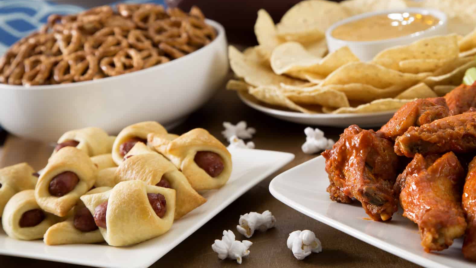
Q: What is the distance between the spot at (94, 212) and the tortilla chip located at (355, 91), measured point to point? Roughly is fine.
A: approx. 23 centimeters
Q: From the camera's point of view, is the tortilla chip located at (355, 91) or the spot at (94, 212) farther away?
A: the tortilla chip located at (355, 91)
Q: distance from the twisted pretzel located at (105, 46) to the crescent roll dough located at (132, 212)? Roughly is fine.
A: approx. 23 centimeters
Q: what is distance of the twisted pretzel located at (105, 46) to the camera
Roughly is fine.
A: approx. 75 centimeters
